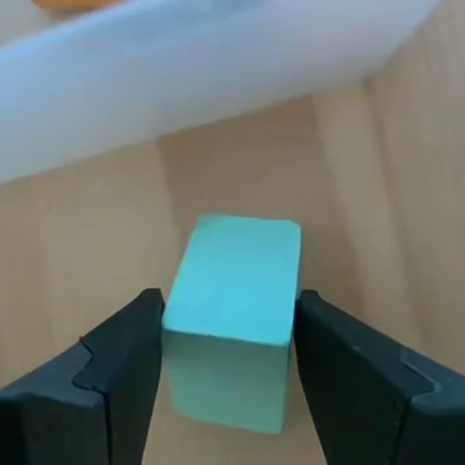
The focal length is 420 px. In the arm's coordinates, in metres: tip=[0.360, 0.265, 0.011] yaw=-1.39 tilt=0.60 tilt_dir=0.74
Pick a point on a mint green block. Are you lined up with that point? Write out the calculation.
Mint green block: at (233, 310)
Going straight down, the gripper lands at: (229, 310)
Gap right in the picture ≈ 0.005 m
Gap up in the picture ≈ 0.000 m
Picture right, in the arm's axes = (cos(yaw), sin(yaw)) = (cos(-1.39), sin(-1.39)) = (0.180, -0.984)
Picture up, in the arm's axes = (-sin(yaw), cos(yaw)) = (0.984, 0.180)
Move = gap right * picture right + gap up * picture up = 0.005 * (0.180, -0.984) + 0.000 * (0.984, 0.180) = (0.001, -0.005) m
Goal = tip + move = (0.360, 0.265) + (0.001, -0.005) = (0.361, 0.260) m
Distance to move = sqrt(0.001^2 + (-0.005)^2) = 0.005 m
Lined up (within 0.02 m)? 0.005 < 0.02, so yes
